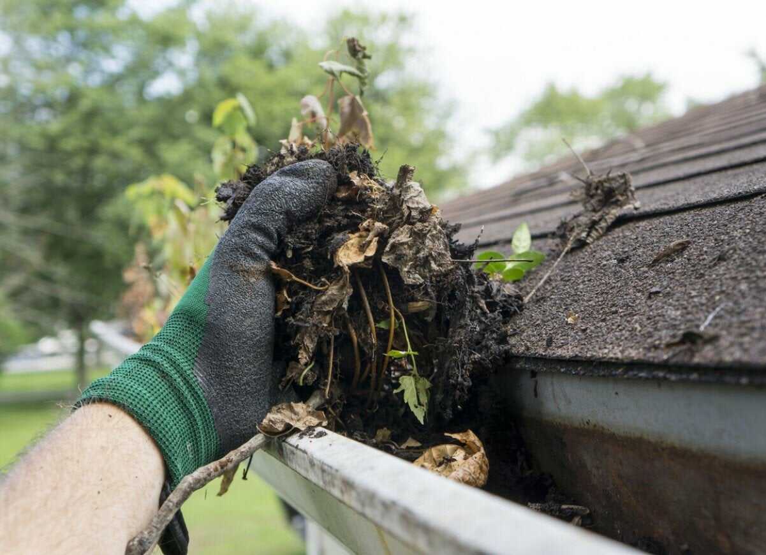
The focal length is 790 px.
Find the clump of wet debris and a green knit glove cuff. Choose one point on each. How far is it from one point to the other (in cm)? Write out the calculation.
Clump of wet debris: pixel (409, 321), depth: about 45.1 cm
Green knit glove cuff: pixel (168, 386), depth: about 42.1 cm
Difference in the image plane: about 13.4 cm
Depth difference = 45.1 - 42.1 = 3.0 cm
Total distance = sqrt(difference in the image plane^2 + depth difference^2) = sqrt(13.4^2 + 3.0^2) = 13.7 cm
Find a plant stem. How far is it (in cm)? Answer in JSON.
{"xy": [391, 328], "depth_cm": 43.3}
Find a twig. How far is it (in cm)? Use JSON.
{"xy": [372, 330], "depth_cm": 43.7}
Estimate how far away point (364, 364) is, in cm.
45.6
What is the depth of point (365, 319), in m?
0.445
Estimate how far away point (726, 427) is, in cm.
31.8
